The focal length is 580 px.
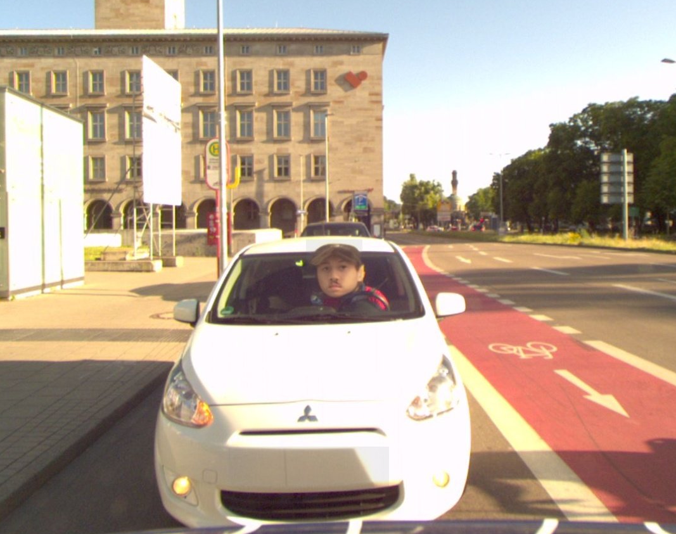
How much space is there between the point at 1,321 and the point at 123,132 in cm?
5000

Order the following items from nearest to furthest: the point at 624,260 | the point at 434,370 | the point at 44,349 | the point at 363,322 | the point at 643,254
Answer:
the point at 434,370, the point at 363,322, the point at 44,349, the point at 624,260, the point at 643,254

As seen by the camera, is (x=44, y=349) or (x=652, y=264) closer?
(x=44, y=349)

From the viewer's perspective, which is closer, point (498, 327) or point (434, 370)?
point (434, 370)

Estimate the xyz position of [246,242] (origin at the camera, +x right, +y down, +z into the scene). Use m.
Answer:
(-4.41, -1.23, 28.23)

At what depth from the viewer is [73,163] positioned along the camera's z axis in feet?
46.8

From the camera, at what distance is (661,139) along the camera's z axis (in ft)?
221

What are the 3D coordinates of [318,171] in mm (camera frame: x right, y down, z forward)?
(-1932, -10415, 61900)

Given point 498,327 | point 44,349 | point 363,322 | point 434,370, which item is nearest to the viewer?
point 434,370

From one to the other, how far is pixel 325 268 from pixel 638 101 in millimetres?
80778

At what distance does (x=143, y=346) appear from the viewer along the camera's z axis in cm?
784

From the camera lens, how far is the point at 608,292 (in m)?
12.5

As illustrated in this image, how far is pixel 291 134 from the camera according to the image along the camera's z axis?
55.4 metres

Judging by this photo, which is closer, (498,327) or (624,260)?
(498,327)

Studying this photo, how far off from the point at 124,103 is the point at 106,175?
7.11 metres

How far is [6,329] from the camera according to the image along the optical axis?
30.3ft

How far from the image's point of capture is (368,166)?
5550 centimetres

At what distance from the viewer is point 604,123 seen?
73862 millimetres

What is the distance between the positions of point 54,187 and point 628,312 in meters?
12.3

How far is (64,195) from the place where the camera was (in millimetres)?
13741

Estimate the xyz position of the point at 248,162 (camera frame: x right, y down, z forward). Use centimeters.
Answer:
(-946, -1127, 6150)

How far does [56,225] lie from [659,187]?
5460cm

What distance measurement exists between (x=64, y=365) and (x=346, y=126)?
166ft
